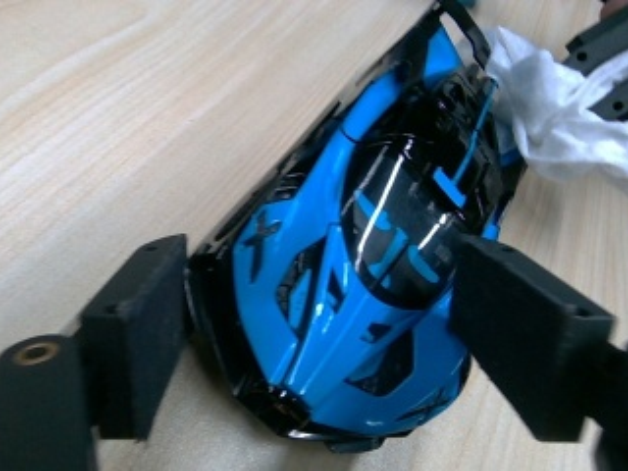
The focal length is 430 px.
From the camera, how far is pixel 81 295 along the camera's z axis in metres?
0.102

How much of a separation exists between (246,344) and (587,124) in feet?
0.396

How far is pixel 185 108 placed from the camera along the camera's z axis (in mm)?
144

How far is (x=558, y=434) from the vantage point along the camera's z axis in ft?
0.236

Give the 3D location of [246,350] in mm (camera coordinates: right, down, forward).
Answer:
(-13, 22, 81)

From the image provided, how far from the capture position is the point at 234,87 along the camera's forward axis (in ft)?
0.518

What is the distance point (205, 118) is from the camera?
145 mm

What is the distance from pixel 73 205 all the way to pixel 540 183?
0.191m

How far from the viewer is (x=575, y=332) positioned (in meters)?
0.066

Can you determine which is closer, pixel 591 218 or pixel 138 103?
pixel 138 103

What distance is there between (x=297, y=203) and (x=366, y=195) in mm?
15

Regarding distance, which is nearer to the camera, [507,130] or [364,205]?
[364,205]

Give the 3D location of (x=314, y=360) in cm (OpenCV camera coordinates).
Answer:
(0.0, 2.4, 8.1)

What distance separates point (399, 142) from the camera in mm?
98

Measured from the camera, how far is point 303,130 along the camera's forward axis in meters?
0.160

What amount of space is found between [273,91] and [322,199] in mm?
91

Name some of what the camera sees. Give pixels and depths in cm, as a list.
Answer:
- wipe [575,126]: 13.3 cm

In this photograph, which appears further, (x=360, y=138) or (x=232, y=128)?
(x=232, y=128)
